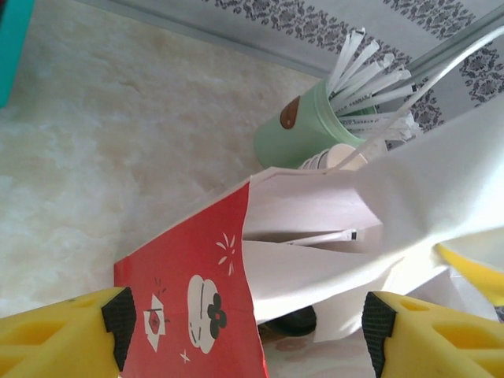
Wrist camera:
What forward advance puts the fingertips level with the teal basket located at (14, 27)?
214 mm
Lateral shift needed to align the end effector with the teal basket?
192 mm left
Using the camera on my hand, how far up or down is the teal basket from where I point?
83 mm up
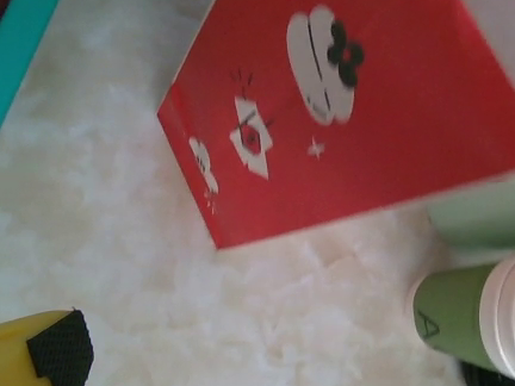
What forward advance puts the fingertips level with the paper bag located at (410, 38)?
53 mm
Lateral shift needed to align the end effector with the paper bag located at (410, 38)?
23 mm right
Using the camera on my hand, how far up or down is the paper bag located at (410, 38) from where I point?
49 mm up
